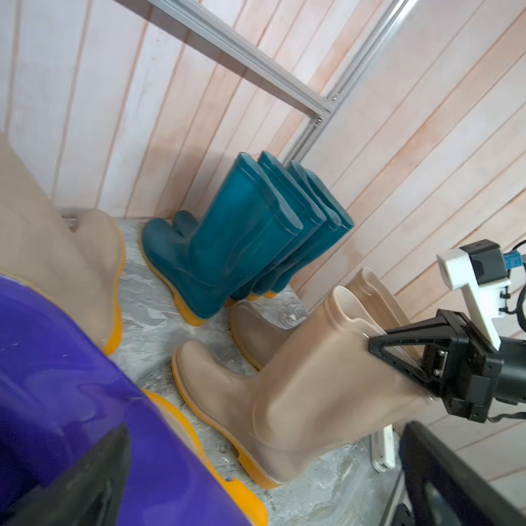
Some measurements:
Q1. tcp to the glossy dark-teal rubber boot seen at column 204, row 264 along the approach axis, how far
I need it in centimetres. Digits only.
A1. 39.0

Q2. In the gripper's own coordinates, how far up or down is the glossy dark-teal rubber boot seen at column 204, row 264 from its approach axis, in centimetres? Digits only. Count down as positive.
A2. 13.3

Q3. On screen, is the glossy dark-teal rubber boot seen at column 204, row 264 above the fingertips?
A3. yes

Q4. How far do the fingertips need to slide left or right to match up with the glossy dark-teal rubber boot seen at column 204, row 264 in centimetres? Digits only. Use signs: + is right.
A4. -10.5

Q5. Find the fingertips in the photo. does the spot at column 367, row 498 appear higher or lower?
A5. lower

